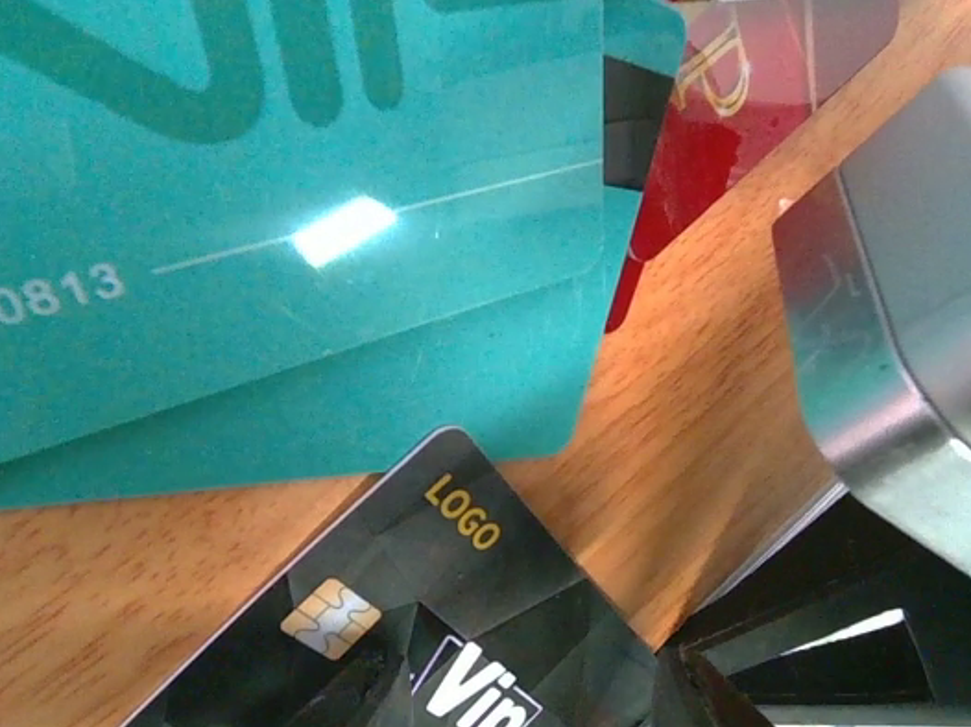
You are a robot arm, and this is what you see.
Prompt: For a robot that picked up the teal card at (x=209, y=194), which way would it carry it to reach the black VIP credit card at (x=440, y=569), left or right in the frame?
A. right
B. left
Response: A

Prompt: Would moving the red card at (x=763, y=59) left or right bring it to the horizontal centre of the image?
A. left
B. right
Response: A

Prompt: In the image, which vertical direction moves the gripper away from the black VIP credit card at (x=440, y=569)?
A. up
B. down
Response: B

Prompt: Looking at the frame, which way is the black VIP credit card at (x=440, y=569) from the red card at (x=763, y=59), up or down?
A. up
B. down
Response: B

